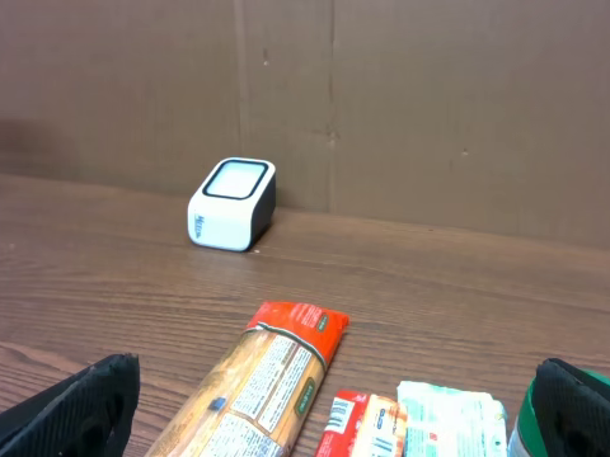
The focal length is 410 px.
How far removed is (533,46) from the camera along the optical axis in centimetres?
47.3

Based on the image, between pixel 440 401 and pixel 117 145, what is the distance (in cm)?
68.3

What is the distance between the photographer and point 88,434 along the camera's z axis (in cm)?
8.2

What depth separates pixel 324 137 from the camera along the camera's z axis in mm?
611

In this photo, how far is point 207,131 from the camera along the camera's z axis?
67.3cm

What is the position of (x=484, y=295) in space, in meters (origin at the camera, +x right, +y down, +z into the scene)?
(0.200, 0.074, 0.442)

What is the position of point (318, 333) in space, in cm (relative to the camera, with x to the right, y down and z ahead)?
(1.2, 8.7, 34.3)

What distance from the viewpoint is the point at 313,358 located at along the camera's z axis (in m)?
0.324

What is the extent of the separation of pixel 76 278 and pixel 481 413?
1.445ft

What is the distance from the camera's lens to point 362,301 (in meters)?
0.437

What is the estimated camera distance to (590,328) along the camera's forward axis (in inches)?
15.18

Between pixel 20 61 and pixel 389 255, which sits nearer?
pixel 389 255

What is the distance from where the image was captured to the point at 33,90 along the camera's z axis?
76.2 centimetres

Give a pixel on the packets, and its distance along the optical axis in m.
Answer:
[450, 419], 0.268 m

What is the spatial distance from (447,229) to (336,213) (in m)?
0.173

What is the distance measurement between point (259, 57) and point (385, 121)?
0.203m

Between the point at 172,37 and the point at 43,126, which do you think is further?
the point at 43,126

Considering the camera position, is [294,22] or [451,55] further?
[294,22]
